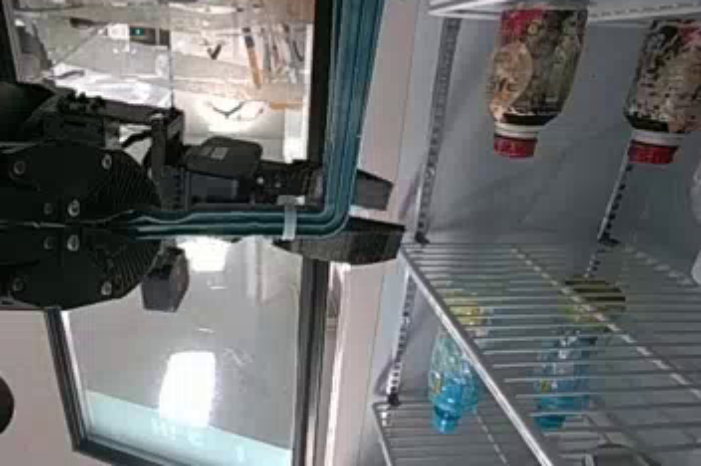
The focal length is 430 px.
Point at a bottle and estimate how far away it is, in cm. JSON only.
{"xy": [672, 100], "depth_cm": 38.8}
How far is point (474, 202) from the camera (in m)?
0.583
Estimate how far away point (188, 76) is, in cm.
63.6
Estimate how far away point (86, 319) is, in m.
0.833
